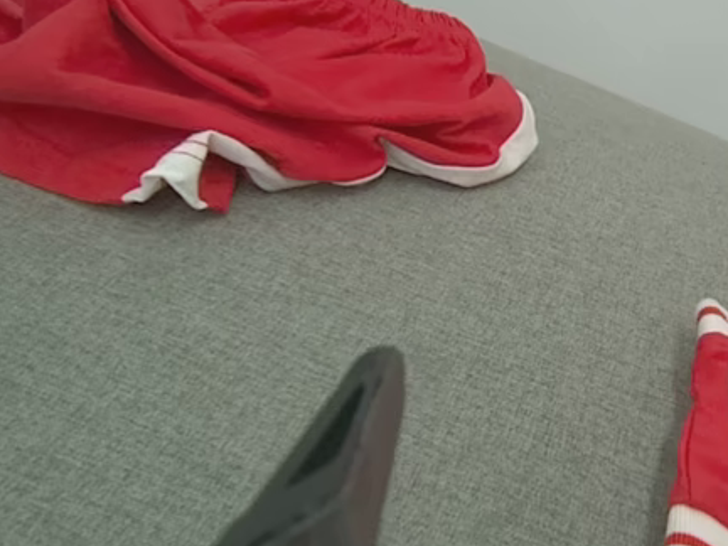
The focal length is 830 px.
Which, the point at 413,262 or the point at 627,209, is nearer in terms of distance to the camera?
the point at 413,262

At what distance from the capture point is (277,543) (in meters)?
0.079

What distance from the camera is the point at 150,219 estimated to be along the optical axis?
0.259 metres

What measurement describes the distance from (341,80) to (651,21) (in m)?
0.360

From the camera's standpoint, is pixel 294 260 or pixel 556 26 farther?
pixel 556 26

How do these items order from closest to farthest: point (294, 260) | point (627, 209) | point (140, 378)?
point (140, 378), point (294, 260), point (627, 209)

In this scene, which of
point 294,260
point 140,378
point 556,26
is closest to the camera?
point 140,378

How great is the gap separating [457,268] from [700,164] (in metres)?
0.176

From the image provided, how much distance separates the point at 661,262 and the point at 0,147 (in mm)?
212

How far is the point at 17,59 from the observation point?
0.855 ft

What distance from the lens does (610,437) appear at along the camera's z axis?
8.34 inches

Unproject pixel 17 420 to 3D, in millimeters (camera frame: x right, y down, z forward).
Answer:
(-76, 33, 204)

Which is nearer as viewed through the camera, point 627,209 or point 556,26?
point 627,209

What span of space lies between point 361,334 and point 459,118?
3.81 inches

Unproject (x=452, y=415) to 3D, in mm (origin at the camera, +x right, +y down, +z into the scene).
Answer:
(22, 37, 213)

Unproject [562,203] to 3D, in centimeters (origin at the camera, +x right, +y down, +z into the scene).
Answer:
(7.3, -2.7, 30.0)

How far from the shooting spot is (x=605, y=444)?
211mm

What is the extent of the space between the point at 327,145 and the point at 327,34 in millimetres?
79

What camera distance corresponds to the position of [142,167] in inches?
10.25

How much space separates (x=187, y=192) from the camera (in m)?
0.246

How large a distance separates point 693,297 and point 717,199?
0.293ft

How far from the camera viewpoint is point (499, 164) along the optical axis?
299 millimetres

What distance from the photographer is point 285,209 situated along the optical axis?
0.270 meters
